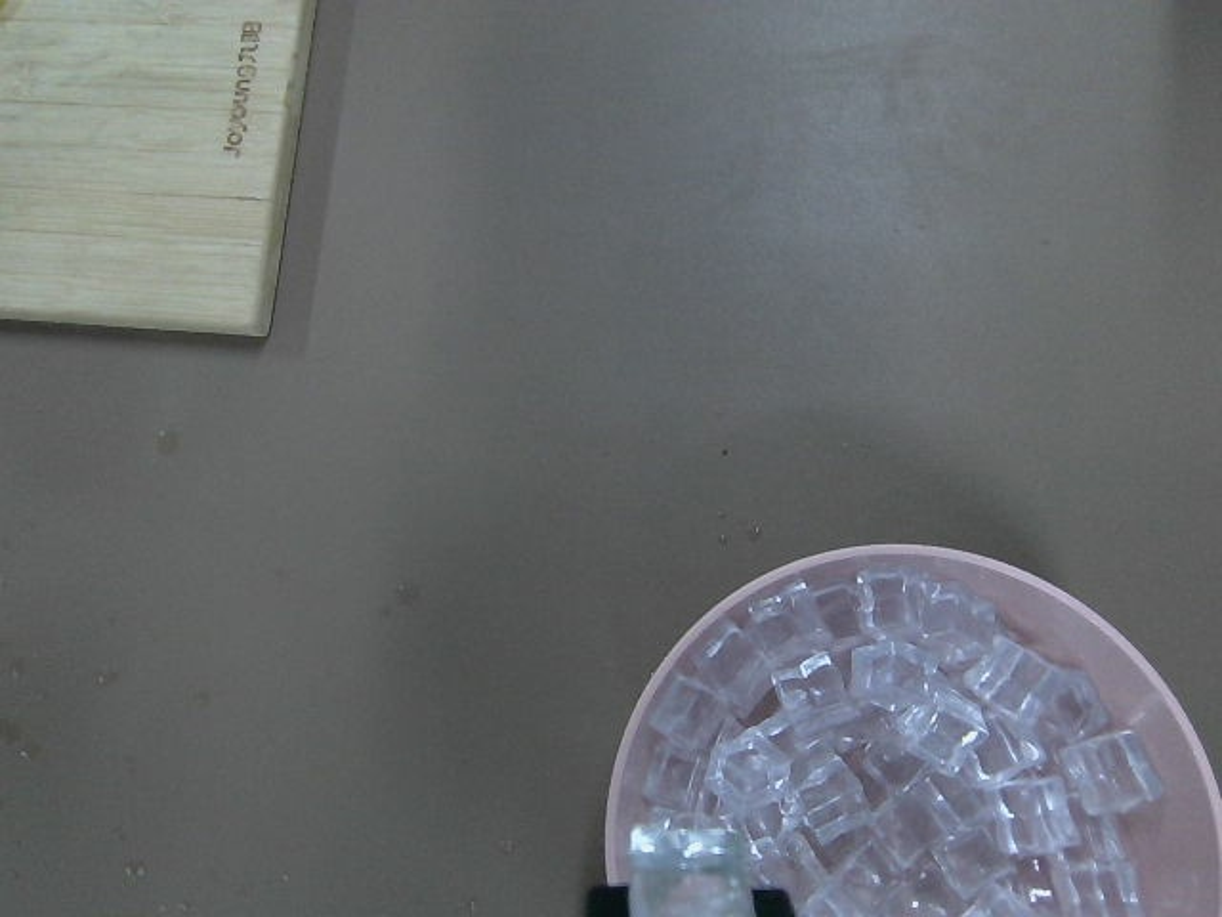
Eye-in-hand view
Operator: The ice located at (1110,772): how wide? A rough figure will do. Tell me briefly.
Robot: Around 3 centimeters, I'd say.
